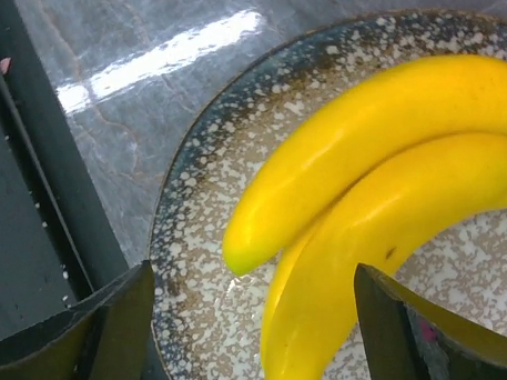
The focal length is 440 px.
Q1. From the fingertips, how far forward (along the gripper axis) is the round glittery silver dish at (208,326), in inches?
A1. Approx. 1.3 inches.

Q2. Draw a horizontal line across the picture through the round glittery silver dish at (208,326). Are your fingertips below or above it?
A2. The fingertips appear above the round glittery silver dish at (208,326) in the picture.

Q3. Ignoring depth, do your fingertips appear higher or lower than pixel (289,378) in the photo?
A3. In the photo, the fingertips appear higher than pixel (289,378).

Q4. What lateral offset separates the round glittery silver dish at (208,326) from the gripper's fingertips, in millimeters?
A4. Close to 27 millimeters left.

